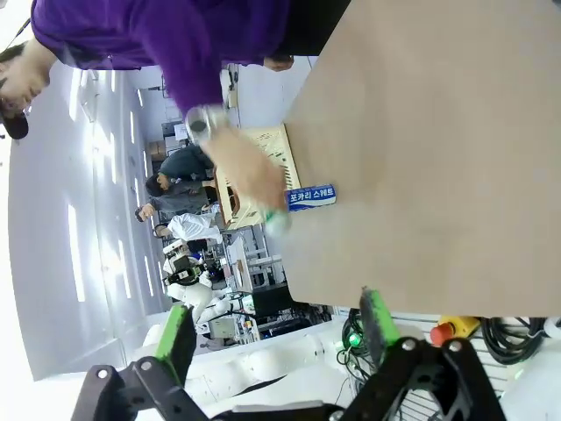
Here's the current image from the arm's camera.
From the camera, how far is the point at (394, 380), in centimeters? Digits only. 8.9
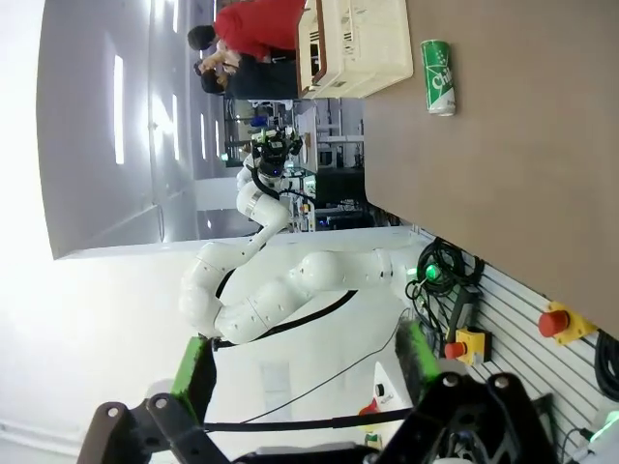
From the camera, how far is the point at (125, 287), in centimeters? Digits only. 107.2
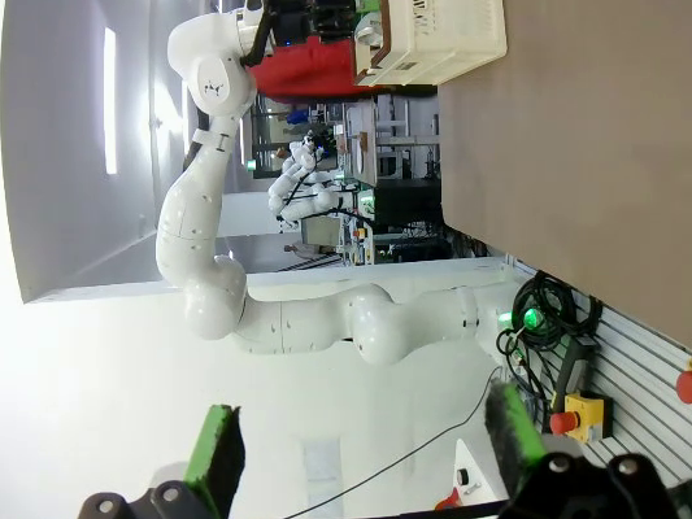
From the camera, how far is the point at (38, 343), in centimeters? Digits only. 107.8
